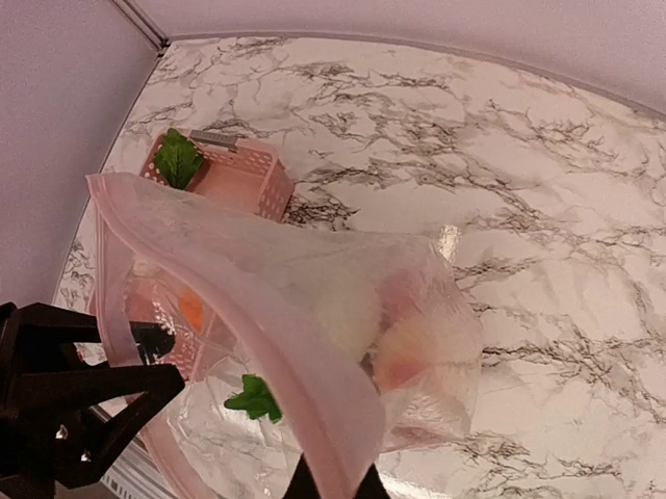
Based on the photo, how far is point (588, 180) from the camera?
366 mm

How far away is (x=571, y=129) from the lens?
1.265ft

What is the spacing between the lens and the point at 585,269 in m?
0.346

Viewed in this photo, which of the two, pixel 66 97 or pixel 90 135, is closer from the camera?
pixel 66 97

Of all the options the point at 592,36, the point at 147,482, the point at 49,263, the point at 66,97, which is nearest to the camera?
the point at 592,36

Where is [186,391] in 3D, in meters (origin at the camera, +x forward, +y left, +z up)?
(0.442, 0.189, -0.199)

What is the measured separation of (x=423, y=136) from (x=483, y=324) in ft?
0.805

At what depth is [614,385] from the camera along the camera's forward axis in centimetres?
30.4

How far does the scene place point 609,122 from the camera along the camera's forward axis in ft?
1.217

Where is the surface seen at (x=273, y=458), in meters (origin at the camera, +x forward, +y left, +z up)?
(0.390, 0.063, -0.264)

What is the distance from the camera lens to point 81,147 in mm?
599

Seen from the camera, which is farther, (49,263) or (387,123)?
(49,263)

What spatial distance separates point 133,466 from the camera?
1.429 feet

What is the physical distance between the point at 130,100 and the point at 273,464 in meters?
0.736

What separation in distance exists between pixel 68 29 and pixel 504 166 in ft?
2.586

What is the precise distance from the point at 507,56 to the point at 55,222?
866 millimetres

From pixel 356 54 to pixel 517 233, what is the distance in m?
0.353

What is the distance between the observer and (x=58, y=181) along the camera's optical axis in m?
0.572

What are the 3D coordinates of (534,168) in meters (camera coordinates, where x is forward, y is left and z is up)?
(0.390, -0.263, 0.097)

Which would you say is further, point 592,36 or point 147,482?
point 147,482

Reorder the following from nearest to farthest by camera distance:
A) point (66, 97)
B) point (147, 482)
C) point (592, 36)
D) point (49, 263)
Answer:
point (592, 36) < point (147, 482) < point (66, 97) < point (49, 263)

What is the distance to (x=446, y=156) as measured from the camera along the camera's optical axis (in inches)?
16.71

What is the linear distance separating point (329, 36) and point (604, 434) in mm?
699
